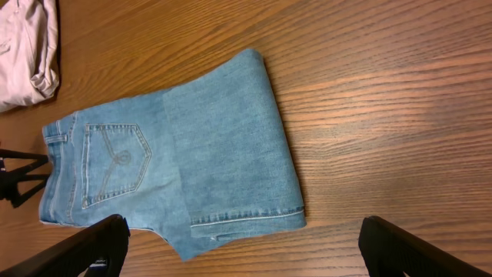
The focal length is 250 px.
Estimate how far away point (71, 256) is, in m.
0.065
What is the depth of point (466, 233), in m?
0.237
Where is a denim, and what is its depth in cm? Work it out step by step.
Position in the image: (170, 157)
Endpoints: (139, 95), (186, 259)
Apparent span = sqrt((186 - 139)**2 + (259 - 95)**2) = 171 px
Physical span ~ 26.2 cm
Distance from the camera = focal length * physical span / apparent span = 250 * 26.2 / 171 = 38.3 cm
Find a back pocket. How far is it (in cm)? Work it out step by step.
Position in the image: (117, 149)
Endpoints: (116, 124), (116, 195)
Apparent span = 195 - 124 = 71 px
Physical span ~ 12.1 cm
Distance from the camera = focal length * physical span / apparent span = 250 * 12.1 / 71 = 42.6 cm
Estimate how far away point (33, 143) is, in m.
0.568
